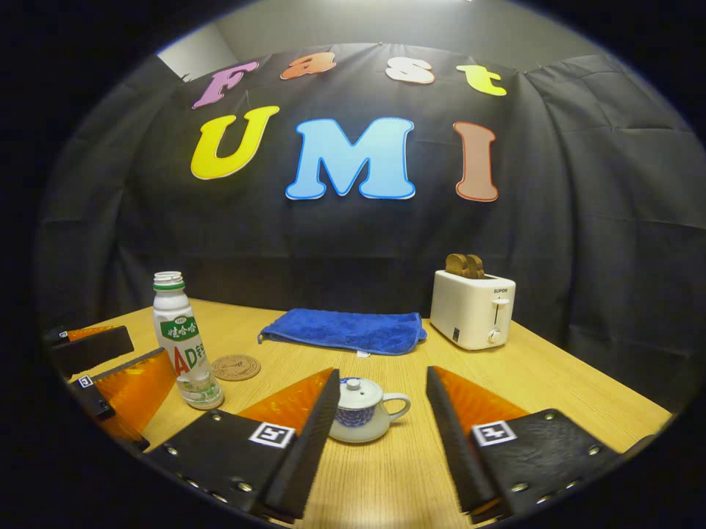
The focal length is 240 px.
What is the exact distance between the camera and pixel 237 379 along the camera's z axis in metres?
0.33

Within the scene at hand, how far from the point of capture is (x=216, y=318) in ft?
1.99

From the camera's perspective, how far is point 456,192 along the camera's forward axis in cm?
63.1

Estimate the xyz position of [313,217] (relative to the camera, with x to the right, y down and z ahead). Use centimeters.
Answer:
(-12.0, -15.9, 69.1)

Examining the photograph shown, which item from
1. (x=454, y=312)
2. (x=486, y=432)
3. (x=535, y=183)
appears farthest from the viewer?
(x=535, y=183)

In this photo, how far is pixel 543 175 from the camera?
1.890ft

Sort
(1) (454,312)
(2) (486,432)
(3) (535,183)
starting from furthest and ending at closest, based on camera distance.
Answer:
(3) (535,183) > (1) (454,312) > (2) (486,432)

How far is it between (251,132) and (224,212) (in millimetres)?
356

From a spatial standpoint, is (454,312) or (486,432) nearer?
(486,432)

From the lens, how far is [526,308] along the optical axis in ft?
2.10

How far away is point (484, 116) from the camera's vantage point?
579mm

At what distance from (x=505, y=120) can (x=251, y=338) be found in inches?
44.33

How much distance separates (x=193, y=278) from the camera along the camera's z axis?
68.0 centimetres

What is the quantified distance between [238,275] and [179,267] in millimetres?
234

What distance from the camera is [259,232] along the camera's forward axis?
0.73 metres

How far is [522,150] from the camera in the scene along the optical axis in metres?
0.57

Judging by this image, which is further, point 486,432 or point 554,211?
point 554,211

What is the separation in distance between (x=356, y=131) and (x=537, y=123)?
2.367 feet

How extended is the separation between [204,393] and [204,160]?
86.1 cm

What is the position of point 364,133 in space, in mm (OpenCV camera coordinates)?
(24, -467, 635)

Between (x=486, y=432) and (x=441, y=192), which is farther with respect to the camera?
(x=441, y=192)

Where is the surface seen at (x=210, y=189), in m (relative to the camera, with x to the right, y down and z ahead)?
(-0.515, -0.304, 0.694)

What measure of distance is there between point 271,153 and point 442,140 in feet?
1.86
